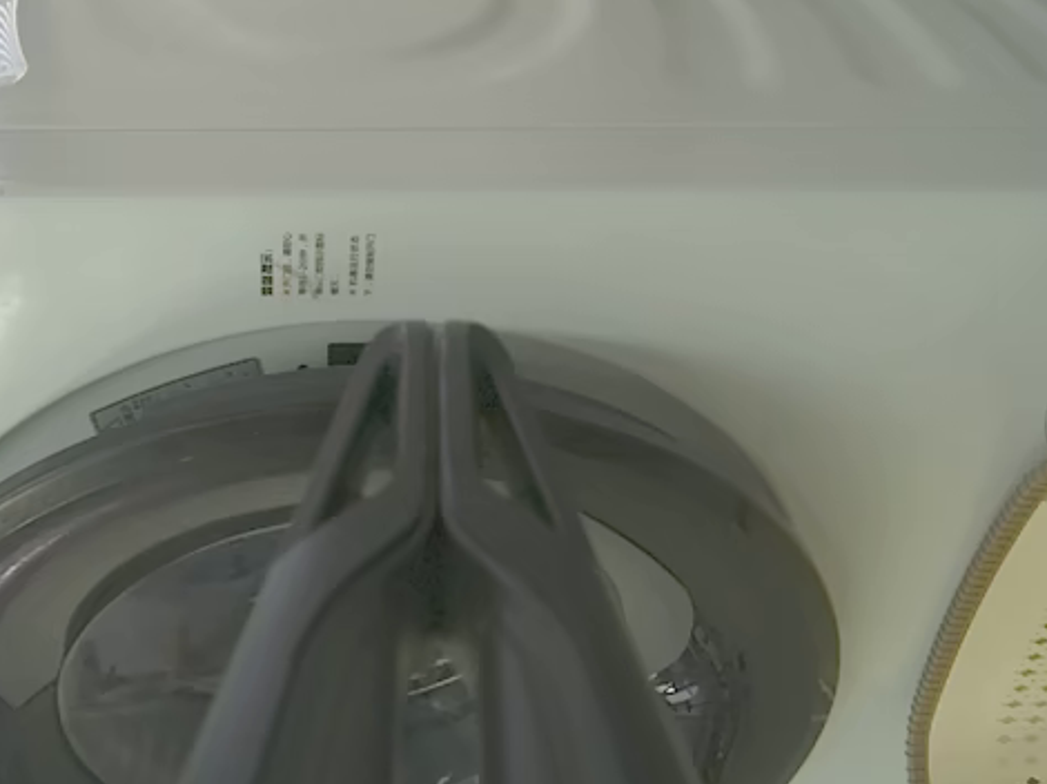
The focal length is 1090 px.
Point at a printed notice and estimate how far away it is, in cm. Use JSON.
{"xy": [312, 263], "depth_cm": 44.4}
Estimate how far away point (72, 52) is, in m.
0.535
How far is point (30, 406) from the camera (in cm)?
46.7
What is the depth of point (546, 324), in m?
0.462
